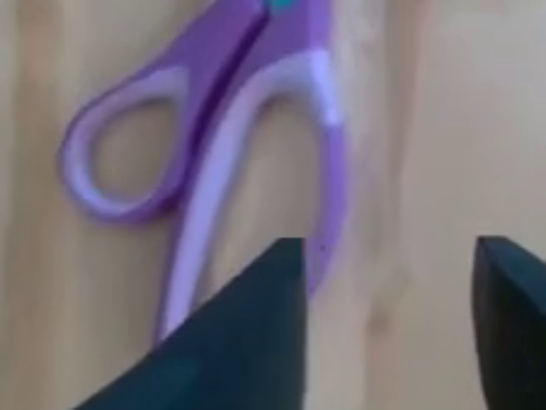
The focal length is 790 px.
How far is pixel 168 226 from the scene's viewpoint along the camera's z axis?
0.21m

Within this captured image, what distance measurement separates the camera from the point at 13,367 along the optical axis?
0.765 ft

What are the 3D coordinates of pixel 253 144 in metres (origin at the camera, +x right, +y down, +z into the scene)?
(-0.005, -0.016, 0.206)

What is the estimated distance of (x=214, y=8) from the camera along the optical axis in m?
0.20

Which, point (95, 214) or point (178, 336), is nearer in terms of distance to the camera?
point (178, 336)

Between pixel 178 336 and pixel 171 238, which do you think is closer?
pixel 178 336

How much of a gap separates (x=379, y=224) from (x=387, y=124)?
2.5 cm

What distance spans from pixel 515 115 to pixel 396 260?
4.6 cm

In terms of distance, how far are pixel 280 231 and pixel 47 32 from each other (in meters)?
0.09

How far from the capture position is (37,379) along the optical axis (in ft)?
0.76

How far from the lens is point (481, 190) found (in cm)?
19.1

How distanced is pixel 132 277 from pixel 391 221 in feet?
0.24

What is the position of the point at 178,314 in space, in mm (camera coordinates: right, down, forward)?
(-24, 28, 207)

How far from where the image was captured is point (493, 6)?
18.7 centimetres

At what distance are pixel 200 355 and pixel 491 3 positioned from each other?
0.14m

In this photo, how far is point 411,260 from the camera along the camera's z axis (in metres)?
0.20

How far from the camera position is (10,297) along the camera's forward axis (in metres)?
0.23

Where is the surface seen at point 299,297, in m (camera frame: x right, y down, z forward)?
(0.003, 0.011, 0.093)

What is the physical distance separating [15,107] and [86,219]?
0.04 metres

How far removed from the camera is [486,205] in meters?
0.19

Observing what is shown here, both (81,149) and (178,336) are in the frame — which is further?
(81,149)
